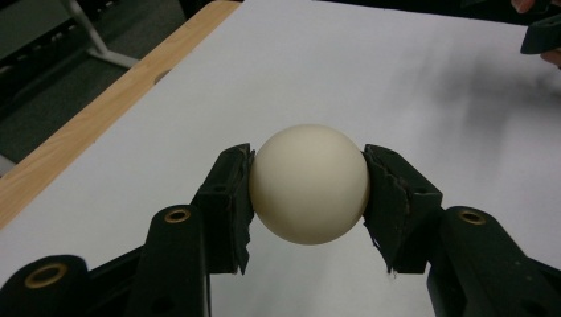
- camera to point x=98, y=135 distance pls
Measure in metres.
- Approximately 0.391m.
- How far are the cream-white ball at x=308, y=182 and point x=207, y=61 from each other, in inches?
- Approximately 15.8in.
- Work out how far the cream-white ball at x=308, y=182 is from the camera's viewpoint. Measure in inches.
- Approximately 3.2in.
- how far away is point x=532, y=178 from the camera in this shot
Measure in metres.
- Approximately 0.266m.
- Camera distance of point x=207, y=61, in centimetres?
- Approximately 43.3cm.
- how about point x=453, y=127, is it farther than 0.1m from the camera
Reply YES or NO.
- YES.
